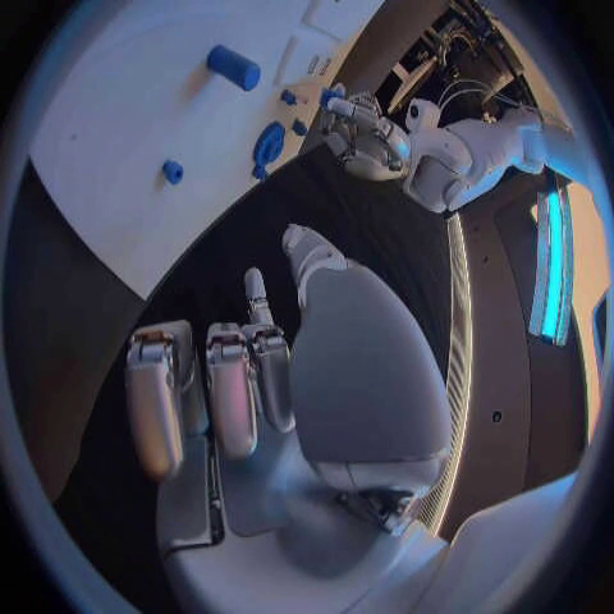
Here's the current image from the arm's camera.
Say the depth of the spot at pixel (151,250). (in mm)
Around 141 millimetres.
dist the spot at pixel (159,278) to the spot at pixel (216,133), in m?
Around 0.166 metres.
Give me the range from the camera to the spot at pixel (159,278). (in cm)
Around 18.5 centimetres.
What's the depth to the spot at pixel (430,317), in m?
Around 1.079 metres.
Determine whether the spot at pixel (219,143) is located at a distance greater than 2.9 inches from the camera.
Yes.
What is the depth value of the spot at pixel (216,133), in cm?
Around 12.2 centimetres.
